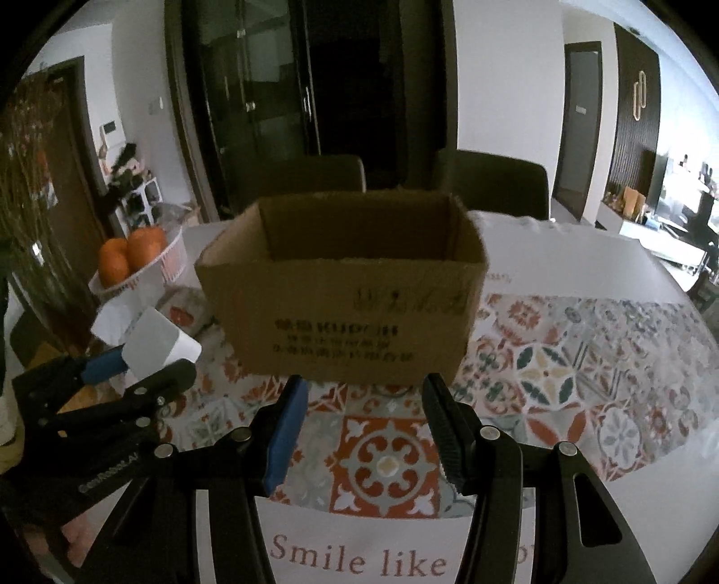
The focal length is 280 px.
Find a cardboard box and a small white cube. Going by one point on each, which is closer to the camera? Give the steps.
Cardboard box: pixel (323, 286), depth ≈ 19.4 cm
Small white cube: pixel (156, 343), depth ≈ 12.9 cm
Comparison: 12.9 < 19.4
Answer: small white cube
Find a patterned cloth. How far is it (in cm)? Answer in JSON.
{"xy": [570, 376], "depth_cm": 25.9}
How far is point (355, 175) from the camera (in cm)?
63.0
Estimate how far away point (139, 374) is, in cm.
12.0
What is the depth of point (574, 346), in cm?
29.0
